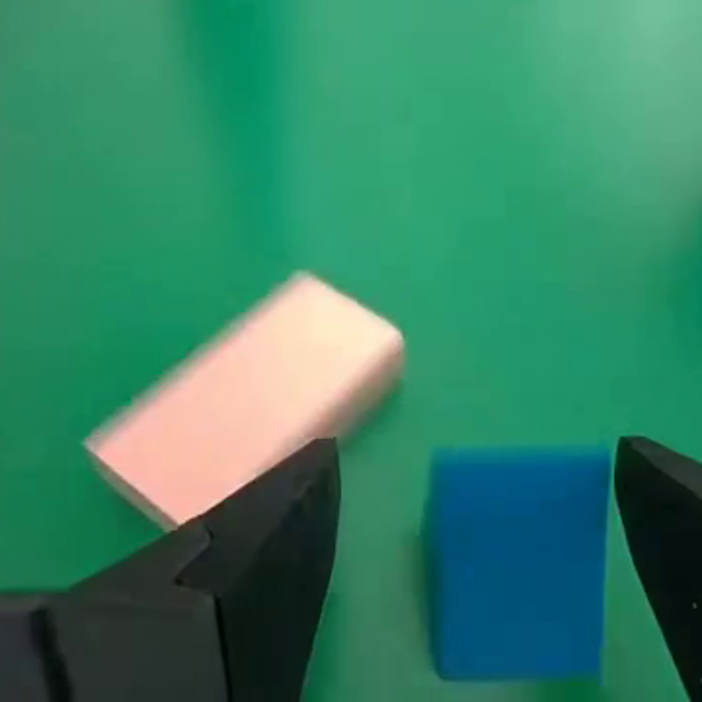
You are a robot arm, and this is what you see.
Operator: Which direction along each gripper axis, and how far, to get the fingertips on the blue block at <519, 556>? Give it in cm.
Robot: 0.8 to the right, 1.7 down, 0.4 back
